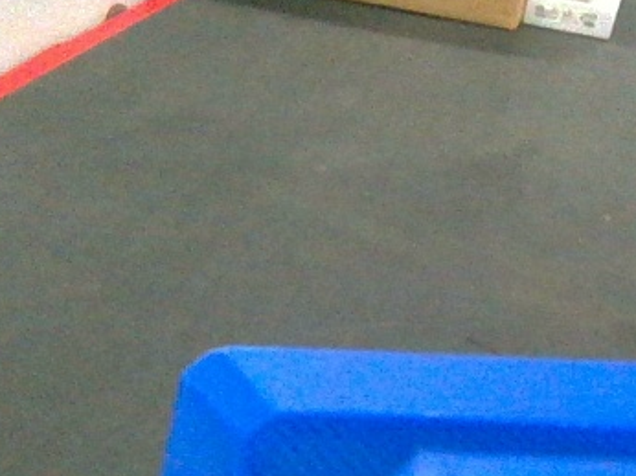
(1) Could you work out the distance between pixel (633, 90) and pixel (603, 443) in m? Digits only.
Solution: 1.056
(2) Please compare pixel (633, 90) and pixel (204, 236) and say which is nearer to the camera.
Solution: pixel (204, 236)
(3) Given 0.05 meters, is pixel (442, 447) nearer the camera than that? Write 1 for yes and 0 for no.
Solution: 0
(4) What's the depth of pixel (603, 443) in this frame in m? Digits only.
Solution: 0.067
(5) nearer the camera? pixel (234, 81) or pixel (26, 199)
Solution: pixel (26, 199)
